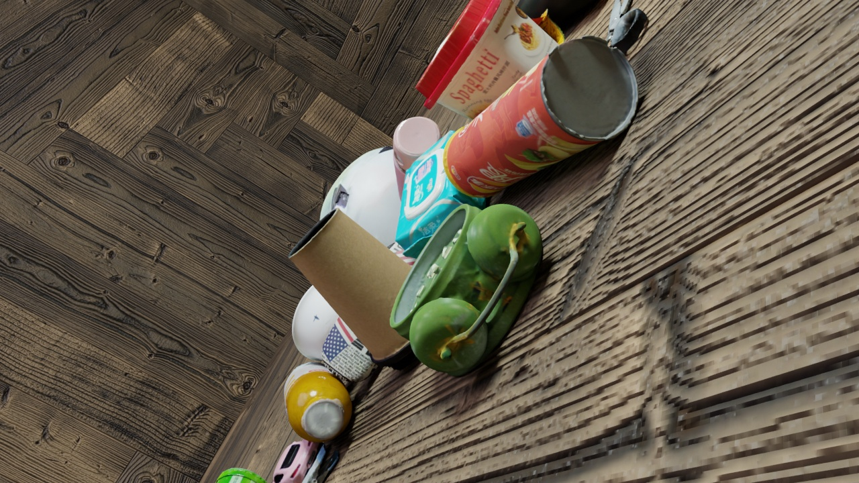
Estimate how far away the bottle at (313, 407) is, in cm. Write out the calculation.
Opposite edges: (317, 362), (317, 442)
Real size across the view ≈ 8.5 cm
Size in the image = 442 - 362 = 80 px
Focal length ≈ 620 px
Depth = focal length * real size / size in the image = 620 * 8.5 / 80 = 65.9 cm
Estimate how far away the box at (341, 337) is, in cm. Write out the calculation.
Opposite edges: (414, 259), (332, 370)
Real size across the view ≈ 14.8 cm
Size in the image = sqrt((414 - 332)^2 + (370 - 259)^2) = 138 px
Depth = focal length * real size / size in the image = 620 * 14.8 / 138 = 66.5 cm
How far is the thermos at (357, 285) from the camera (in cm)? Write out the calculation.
Opposite edges: (311, 229), (408, 344)
Real size across the view ≈ 13.3 cm
Size in the image = sqrt((408 - 311)^2 + (344 - 229)^2) = 150 px
Depth = focal length * real size / size in the image = 620 * 13.3 / 150 = 55.0 cm
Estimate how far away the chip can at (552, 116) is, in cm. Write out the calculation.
Opposite edges: (443, 162), (634, 72)
Real size across the view ≈ 16.7 cm
Size in the image = sqrt((634 - 443)^2 + (162 - 72)^2) = 211 px
Depth = focal length * real size / size in the image = 620 * 16.7 / 211 = 49.1 cm
